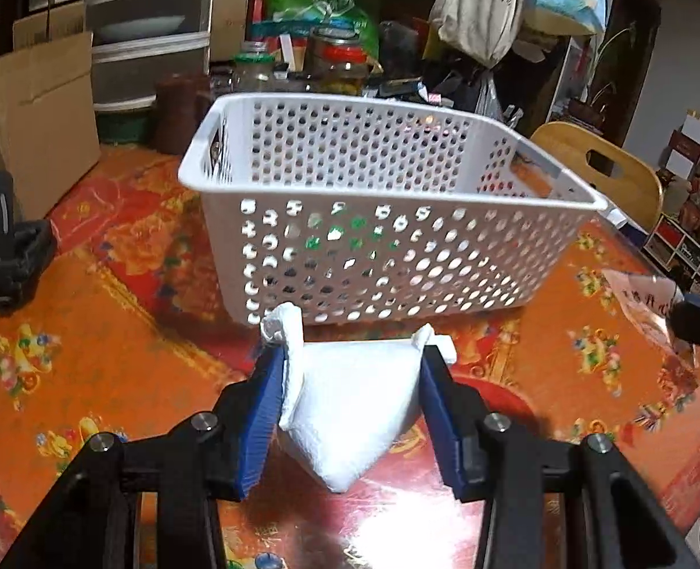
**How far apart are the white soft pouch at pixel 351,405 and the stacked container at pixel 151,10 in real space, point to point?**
629 mm

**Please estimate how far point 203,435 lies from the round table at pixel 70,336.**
230 mm

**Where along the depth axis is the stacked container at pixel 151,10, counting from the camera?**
376 mm

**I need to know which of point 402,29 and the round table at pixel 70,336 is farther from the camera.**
Point 402,29

